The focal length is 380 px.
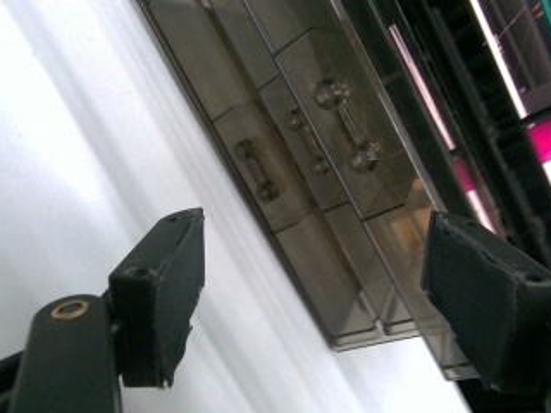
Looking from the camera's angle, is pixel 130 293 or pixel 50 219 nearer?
pixel 130 293

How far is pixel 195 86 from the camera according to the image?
0.667ft

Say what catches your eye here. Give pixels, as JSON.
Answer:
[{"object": "smoked clear drawer box", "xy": [317, 155]}]

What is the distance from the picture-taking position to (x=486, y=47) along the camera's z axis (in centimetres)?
128.6

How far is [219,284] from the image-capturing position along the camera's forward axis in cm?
17.6

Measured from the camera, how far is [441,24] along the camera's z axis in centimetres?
134.1

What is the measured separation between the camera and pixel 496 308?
72mm

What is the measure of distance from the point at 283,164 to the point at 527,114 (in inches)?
54.77

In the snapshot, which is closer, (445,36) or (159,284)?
(159,284)

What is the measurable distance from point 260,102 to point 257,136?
0.058ft

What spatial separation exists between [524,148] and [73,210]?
149.4 cm

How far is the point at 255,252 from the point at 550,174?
1.42 m

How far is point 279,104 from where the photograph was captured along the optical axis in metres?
0.19

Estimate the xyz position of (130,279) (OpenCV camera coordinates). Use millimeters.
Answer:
(-26, 13, 66)

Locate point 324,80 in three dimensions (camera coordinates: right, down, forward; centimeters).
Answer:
(1.8, -4.5, 13.4)

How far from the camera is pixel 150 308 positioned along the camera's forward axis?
6.7 centimetres

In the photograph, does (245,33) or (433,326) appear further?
(245,33)

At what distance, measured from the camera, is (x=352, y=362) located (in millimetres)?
237
